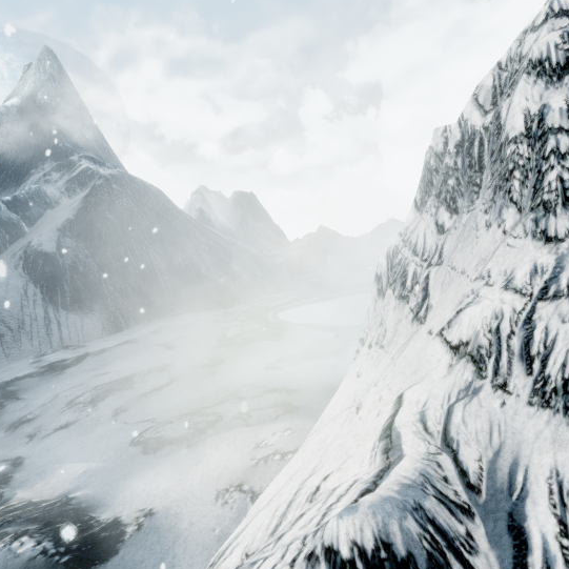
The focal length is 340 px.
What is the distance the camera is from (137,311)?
18497 mm

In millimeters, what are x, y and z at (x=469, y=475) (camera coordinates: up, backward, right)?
(-869, -1554, 845)

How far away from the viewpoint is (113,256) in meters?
19.9

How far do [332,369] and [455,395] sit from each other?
5510 millimetres

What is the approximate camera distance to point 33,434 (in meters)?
6.82

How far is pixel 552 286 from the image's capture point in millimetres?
1780

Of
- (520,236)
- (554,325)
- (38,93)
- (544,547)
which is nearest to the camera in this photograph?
(544,547)

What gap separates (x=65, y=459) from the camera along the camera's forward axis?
563 cm

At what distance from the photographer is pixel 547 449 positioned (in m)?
1.44

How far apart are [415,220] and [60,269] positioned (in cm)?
2027

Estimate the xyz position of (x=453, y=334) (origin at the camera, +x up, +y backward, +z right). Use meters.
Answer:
(-0.32, -2.14, 1.08)

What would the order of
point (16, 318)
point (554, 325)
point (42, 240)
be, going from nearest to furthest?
point (554, 325) < point (16, 318) < point (42, 240)

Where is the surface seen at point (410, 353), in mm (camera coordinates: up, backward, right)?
(-493, -2415, 906)

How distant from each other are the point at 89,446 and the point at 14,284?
1580 cm

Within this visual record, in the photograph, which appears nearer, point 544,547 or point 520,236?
point 544,547

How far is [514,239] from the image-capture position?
2154mm

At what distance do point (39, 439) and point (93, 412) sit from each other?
0.95 m

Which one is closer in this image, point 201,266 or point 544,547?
point 544,547

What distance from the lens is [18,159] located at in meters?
33.7

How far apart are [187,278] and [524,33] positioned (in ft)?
64.8

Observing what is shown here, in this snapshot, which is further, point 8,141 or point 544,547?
point 8,141

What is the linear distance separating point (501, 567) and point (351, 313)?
11648 millimetres

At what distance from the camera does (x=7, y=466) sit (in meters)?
5.64
